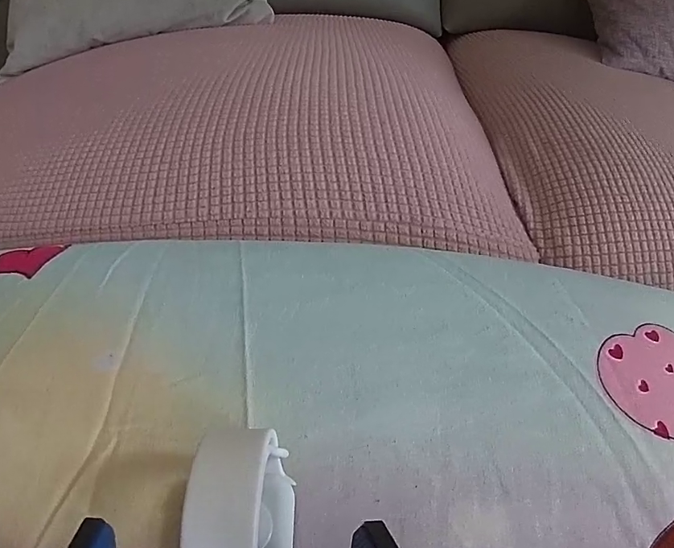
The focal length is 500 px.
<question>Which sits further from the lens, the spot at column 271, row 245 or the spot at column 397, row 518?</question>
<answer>The spot at column 271, row 245.</answer>
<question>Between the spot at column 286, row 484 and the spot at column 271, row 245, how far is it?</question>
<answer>13.0 cm.</answer>
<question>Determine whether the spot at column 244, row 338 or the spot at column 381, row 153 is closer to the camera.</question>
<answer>The spot at column 244, row 338.</answer>
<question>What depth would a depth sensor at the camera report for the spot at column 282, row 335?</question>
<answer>19.9 cm.</answer>
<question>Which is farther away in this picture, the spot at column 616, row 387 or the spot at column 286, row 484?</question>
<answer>The spot at column 616, row 387.</answer>
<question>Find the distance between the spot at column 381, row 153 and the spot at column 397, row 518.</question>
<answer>24.6 cm.</answer>
